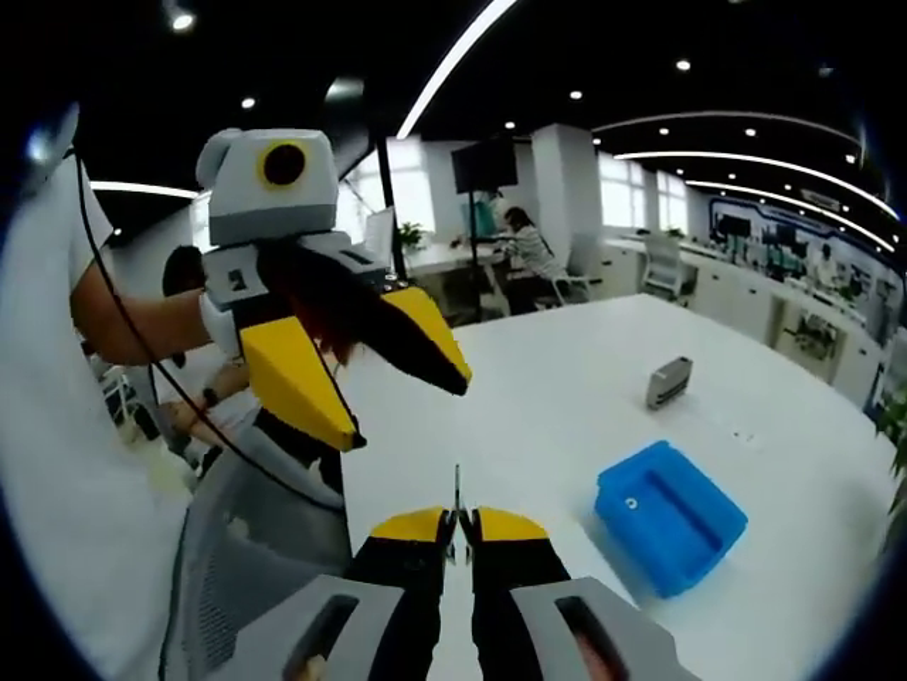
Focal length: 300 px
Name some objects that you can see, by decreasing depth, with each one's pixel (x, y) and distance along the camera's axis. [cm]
1. green potted plant: [411, 233], 292.3 cm
2. white cabinet: [621, 267], 282.9 cm
3. white office chair: [663, 273], 228.7 cm
4. white office chair: [584, 256], 214.1 cm
5. black monitor: [489, 165], 155.4 cm
6. white office chair: [379, 230], 79.4 cm
7. blue plastic tray: [673, 522], 24.3 cm

